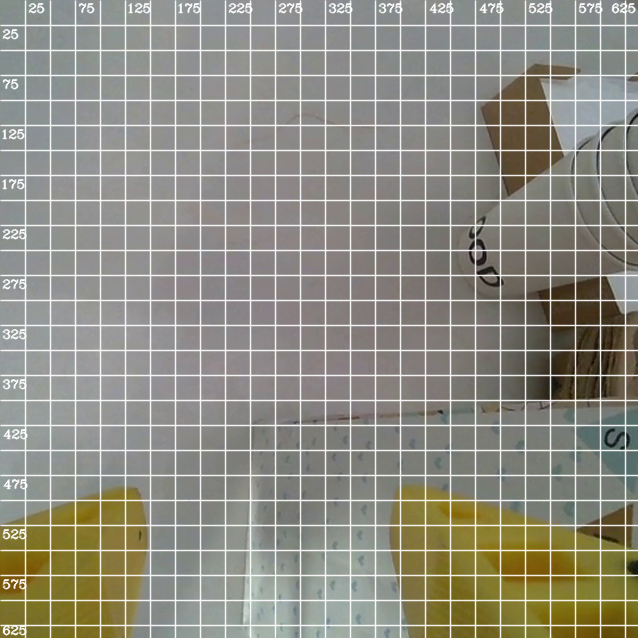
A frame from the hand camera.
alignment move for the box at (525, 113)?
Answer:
208 mm right and 40 mm up, roughly.
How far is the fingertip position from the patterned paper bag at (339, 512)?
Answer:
Roughly 115 mm.
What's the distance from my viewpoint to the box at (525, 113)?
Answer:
The camera is 413 mm from the box at (525, 113).
